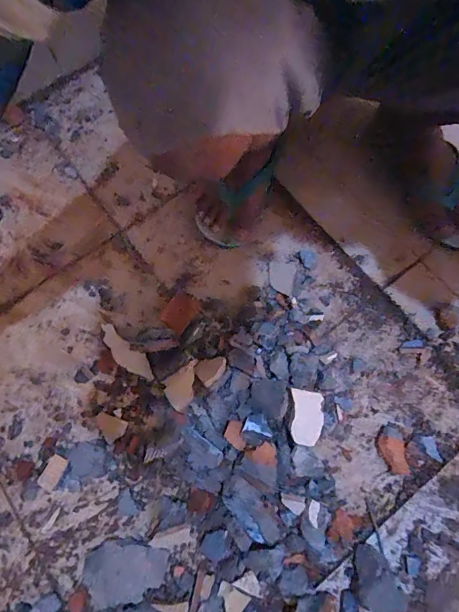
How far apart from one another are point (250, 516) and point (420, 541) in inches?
8.33

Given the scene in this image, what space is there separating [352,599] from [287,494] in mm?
131

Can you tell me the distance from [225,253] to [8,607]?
0.542 metres

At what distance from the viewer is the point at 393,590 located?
1.495 ft

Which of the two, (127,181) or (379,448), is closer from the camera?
(379,448)

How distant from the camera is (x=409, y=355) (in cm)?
54.7

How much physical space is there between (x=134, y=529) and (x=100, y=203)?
1.618 feet

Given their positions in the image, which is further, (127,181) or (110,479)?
(127,181)

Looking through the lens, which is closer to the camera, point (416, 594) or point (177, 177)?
point (416, 594)

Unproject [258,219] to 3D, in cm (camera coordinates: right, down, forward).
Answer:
(4.7, -13.9, 61.7)

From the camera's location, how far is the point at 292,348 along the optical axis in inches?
21.70

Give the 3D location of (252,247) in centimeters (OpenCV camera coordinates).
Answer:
(3.6, -9.4, 61.3)

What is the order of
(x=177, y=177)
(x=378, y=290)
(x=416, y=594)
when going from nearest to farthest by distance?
(x=416, y=594), (x=378, y=290), (x=177, y=177)

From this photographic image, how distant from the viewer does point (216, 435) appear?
20.19 inches

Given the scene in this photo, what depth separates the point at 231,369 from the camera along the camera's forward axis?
543 mm

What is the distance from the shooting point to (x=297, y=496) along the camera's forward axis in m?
0.484

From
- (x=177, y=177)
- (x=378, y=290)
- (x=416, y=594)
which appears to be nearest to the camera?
(x=416, y=594)

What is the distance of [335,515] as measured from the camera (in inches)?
19.25

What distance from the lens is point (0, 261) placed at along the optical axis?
24.42 inches

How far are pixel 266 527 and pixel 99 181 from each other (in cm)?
58.6

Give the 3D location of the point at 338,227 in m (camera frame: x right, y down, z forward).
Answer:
(0.174, -0.126, 0.610)

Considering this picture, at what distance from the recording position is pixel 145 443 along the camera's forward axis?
1.712 feet

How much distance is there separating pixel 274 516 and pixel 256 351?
212 millimetres
